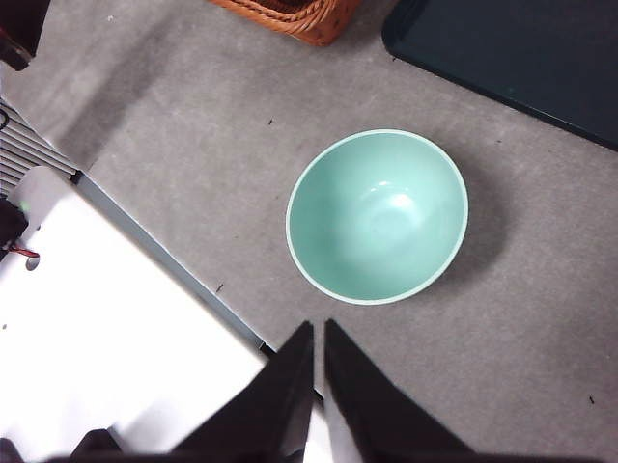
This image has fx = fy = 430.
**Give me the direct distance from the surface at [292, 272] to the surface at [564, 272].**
19.2 centimetres

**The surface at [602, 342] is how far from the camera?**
26.4 centimetres

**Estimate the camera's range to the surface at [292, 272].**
35.0 centimetres

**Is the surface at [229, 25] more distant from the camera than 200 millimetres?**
yes

